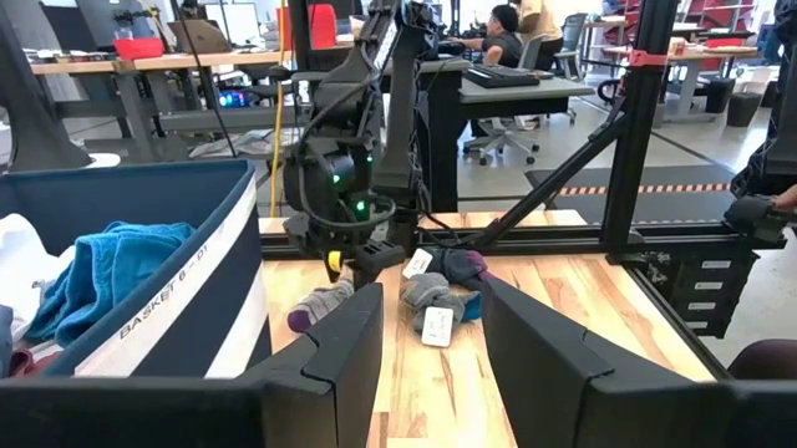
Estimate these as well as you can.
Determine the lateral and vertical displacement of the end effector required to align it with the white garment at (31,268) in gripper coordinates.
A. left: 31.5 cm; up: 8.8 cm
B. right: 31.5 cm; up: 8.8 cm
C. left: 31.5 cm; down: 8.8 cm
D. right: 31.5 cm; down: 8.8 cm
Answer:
C
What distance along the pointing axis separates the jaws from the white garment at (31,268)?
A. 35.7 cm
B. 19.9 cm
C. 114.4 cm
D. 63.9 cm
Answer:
B
